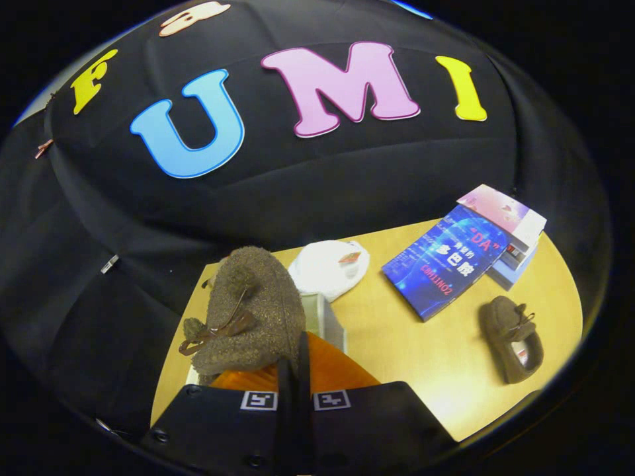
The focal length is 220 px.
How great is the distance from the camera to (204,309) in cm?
54.4

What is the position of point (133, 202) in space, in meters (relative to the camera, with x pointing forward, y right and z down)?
(0.567, -0.655, -0.159)

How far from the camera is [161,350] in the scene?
2.116ft

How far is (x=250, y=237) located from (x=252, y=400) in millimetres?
684

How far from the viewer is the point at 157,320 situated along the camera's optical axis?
0.707 meters

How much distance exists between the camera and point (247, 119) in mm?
455

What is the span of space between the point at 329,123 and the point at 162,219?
0.654m

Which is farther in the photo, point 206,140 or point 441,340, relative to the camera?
point 206,140

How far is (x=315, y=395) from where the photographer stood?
6.4 centimetres

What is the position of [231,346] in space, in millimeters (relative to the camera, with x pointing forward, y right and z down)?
(101, -47, 71)

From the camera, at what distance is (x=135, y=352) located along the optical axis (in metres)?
0.527

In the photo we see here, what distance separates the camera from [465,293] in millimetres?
377

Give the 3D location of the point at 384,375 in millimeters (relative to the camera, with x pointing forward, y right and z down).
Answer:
(294, 126, 274)

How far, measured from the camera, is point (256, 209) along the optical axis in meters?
0.635

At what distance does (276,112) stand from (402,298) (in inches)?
22.95

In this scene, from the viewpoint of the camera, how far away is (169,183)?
1.790 ft

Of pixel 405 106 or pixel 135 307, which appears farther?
pixel 135 307

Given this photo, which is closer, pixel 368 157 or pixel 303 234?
pixel 368 157

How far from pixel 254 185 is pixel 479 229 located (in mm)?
592

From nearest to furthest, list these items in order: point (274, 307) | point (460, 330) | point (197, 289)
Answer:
point (274, 307) → point (460, 330) → point (197, 289)

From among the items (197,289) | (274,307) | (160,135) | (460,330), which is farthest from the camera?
(197,289)

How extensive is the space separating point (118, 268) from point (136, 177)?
475mm

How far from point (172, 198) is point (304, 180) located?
1.425ft
